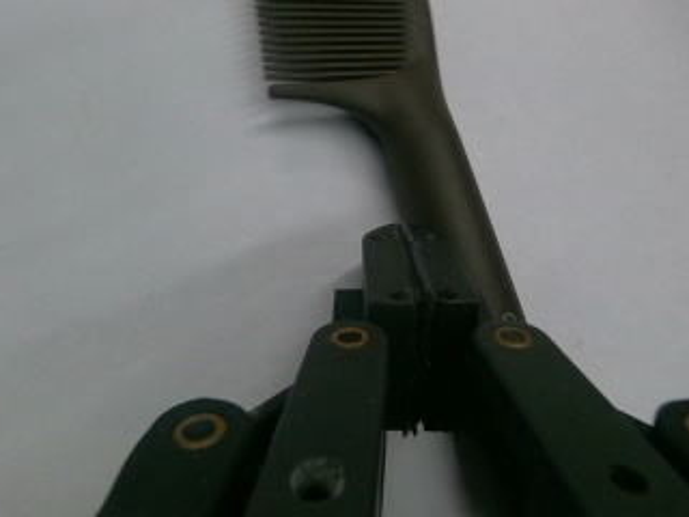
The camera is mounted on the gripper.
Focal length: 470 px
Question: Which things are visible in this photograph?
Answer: A comb, a black gripper and a pale surface

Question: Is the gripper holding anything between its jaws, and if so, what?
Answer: Nothing; the jaws are closed

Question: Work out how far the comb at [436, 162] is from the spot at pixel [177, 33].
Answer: Approximately 7.3 cm.

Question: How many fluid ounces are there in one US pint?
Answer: There are 16 US fluid ounces in one US pint.

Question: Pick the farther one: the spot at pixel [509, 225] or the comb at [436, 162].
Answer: The spot at pixel [509, 225].

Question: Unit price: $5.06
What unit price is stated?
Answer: The stated unit price is $5.06.

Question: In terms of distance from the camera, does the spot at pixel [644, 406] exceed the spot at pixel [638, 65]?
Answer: No.

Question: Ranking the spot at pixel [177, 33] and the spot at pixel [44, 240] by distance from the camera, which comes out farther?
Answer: The spot at pixel [177, 33].

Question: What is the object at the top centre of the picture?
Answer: It is a dark comb with a handle.

